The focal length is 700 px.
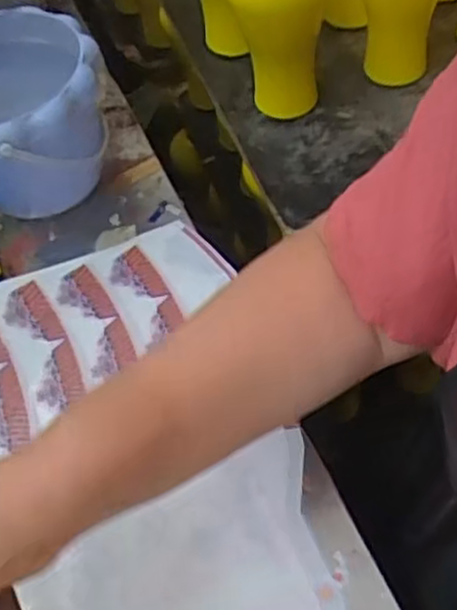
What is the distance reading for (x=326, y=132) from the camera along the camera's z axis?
760 millimetres

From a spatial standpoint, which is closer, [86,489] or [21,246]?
[86,489]

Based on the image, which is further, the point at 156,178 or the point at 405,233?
the point at 156,178

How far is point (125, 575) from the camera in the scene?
43.0 centimetres

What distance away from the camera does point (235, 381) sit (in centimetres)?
35.1

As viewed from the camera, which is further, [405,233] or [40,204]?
[40,204]

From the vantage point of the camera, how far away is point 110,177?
0.670m

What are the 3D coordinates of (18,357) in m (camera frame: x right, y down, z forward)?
(-0.160, 0.042, 0.553)

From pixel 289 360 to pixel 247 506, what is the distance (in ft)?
0.399

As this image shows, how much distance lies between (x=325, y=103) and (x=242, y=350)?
0.511 meters

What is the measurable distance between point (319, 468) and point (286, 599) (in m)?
0.085

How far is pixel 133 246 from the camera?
0.599 m

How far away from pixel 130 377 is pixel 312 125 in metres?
0.516

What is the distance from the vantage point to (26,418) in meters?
0.519

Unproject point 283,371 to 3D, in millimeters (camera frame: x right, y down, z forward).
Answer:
(30, 36, 375)

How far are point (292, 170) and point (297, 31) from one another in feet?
0.453

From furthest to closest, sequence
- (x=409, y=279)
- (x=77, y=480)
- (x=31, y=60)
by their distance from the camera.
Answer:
(x=31, y=60) > (x=409, y=279) > (x=77, y=480)

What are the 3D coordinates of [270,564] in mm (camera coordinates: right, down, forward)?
(26, 163, 424)

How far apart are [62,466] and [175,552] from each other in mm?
171

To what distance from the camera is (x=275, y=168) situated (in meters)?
0.737

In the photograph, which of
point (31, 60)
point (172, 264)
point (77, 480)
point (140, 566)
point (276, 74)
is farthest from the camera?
point (276, 74)

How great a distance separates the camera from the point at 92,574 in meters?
0.430

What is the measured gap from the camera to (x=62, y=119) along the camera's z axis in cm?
55.0
